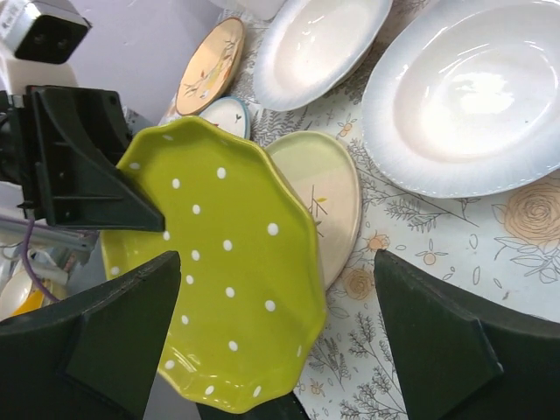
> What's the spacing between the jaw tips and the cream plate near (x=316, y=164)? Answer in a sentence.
The gap from the gripper tips to the cream plate near (x=316, y=164) is around 23.6 centimeters.
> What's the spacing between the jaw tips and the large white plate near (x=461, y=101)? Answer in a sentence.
The gap from the gripper tips to the large white plate near (x=461, y=101) is around 22.1 centimeters.
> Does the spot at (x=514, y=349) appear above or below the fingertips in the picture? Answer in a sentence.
In the picture, the spot at (x=514, y=349) is below the fingertips.
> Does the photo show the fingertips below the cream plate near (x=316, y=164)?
Yes.
